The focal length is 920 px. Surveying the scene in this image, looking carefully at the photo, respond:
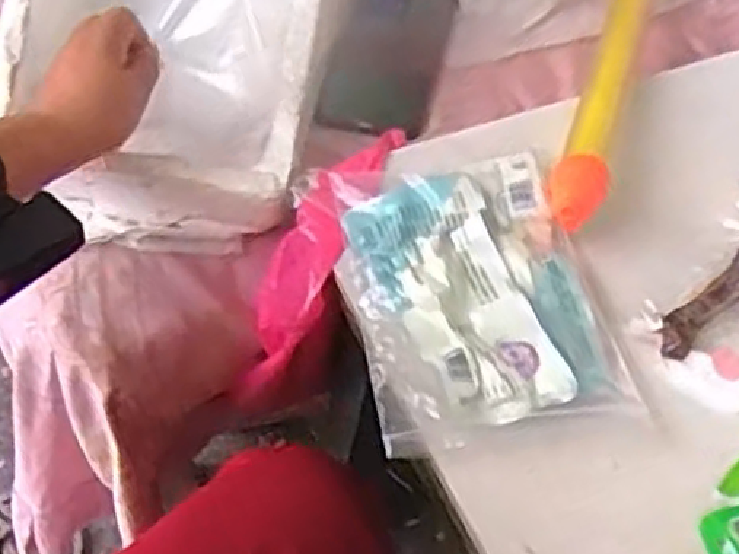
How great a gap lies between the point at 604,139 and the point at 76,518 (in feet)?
1.662

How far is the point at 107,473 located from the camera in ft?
2.127

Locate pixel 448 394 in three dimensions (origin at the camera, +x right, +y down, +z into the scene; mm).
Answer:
(39, 63, 495)

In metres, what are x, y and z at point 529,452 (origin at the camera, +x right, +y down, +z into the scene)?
(0.079, 0.091, 0.484)

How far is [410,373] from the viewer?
500mm

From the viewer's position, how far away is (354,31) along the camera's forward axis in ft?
2.539

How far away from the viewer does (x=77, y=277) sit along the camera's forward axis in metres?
0.597

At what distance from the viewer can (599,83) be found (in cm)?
64.6

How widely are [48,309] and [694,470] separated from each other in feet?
1.288

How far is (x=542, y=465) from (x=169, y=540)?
0.666 feet

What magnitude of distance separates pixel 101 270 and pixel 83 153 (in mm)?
91

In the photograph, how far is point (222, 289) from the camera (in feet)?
2.025

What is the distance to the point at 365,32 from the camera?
77.4cm

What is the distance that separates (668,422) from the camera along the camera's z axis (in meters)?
0.510

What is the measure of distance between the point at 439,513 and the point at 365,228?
474 mm

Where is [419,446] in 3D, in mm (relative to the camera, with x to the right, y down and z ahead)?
(24, 88, 478)

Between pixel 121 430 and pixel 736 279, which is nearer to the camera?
pixel 736 279

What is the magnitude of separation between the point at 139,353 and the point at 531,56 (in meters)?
0.371

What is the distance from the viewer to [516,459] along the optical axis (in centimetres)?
48.1
